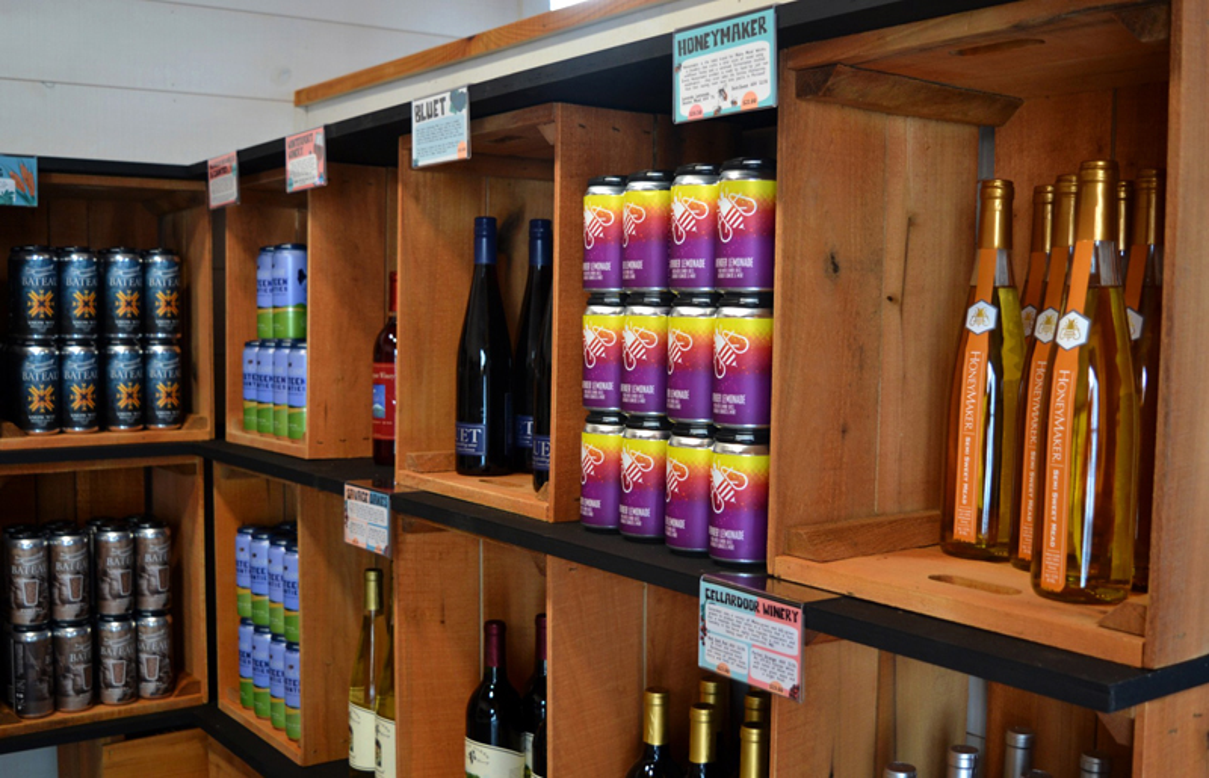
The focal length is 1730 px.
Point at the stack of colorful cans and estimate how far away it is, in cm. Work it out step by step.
Position in the image: (680, 357)
Edges: (677, 550), (683, 166)
Size in pixels = √((683 - 677)² + (550 - 166)²) = 384 px
Actual size ≈ 35.6 cm
Distance = focal length · actual size / size in pixels = 1730 · 35.6 / 384 = 160.4 cm
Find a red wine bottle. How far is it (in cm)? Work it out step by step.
Position in the image: (485, 367)
Edges: (482, 473), (485, 216)
Size in pixels = √((485 - 482)² + (473 - 216)²) = 257 px
Actual size ≈ 30.7 cm
Distance = focal length · actual size / size in pixels = 1730 · 30.7 / 257 = 206.7 cm
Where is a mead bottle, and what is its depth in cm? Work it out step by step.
Position in the image: (1090, 417)
Edges: (1084, 602), (1099, 160)
Size in pixels = √((1099 - 1084)² + (602 - 160)²) = 442 px
Actual size ≈ 34.2 cm
Distance = focal length · actual size / size in pixels = 1730 · 34.2 / 442 = 133.9 cm
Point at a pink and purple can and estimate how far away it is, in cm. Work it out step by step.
Position in the image: (747, 225)
Edges: (742, 289), (750, 159)
Size in pixels = √((750 - 742)² + (289 - 159)²) = 130 px
Actual size ≈ 11.6 cm
Distance = focal length · actual size / size in pixels = 1730 · 11.6 / 130 = 154.4 cm
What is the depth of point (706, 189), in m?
1.583
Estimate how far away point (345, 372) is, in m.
2.380
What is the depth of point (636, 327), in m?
1.657
